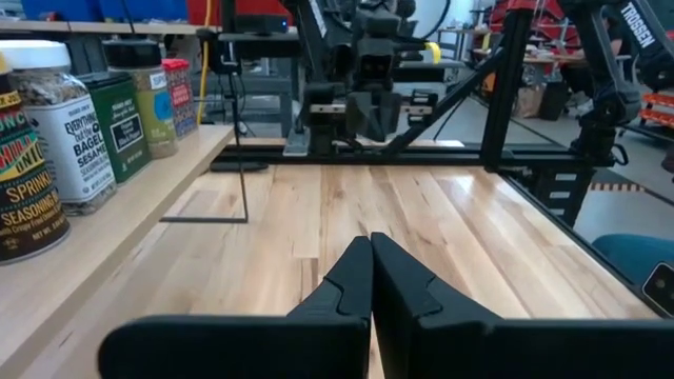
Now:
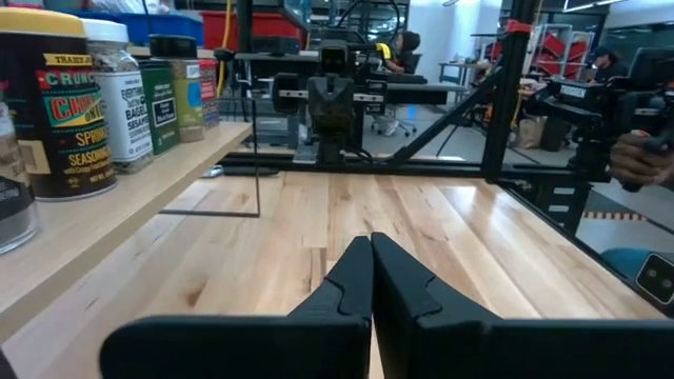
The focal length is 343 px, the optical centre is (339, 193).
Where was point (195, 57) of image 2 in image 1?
[161, 60]
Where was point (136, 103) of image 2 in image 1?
[87, 134]
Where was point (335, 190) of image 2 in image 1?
[327, 186]
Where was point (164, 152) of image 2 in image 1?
[131, 176]
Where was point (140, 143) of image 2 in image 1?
[97, 177]
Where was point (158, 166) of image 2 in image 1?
[125, 196]
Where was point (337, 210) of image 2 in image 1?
[329, 210]
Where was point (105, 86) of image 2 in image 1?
[44, 122]
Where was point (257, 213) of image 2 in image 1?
[245, 218]
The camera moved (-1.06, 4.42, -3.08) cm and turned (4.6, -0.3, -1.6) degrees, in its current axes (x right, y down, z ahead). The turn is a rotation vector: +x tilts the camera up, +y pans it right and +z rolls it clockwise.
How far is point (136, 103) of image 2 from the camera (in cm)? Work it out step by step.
Same point in image 1: (87, 134)
Lens distortion: small
Without the rotation = (87, 134) rotated by (-4.6, 0.3, 1.6) degrees = (94, 155)
Parallax in y = 155 − 103 = 52 px
Pixels from centre = 155 − 193 = -38 px
Depth = (focal length × move down − pixels from centre × move ahead) / parallax = (343 × 4.42 − (-38) × (-3.08)) / 52 = (1516.06 − 117.04) / 52 = 1399.02 / 52 = 26.9 cm
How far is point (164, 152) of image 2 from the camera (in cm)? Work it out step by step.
Same point in image 1: (131, 176)
Lens distortion: small
Without the rotation = (131, 176) rotated by (-4.6, 0.3, 1.6) degrees = (134, 198)
Parallax in y = 198 − 152 = 46 px
Pixels from centre = 198 − 193 = 5 px
Depth = (focal length × move down − pixels from centre × move ahead) / parallax = (343 × 4.42 − 5 × (-3.08)) / 46 = (1516.06 − (-15.4)) / 46 = 1531.46 / 46 = 33.3 cm
